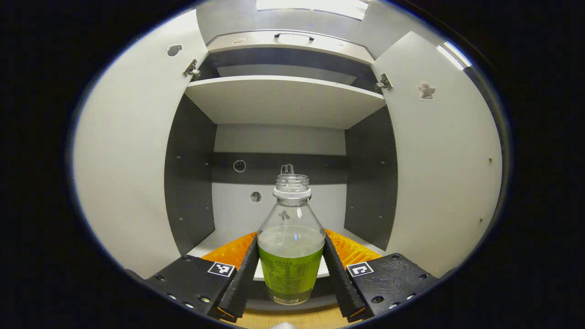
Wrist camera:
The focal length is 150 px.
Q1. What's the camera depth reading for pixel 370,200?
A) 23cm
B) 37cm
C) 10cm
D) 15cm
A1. B

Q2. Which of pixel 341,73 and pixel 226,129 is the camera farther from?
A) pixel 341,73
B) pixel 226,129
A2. B

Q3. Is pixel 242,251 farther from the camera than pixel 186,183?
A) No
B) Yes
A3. A

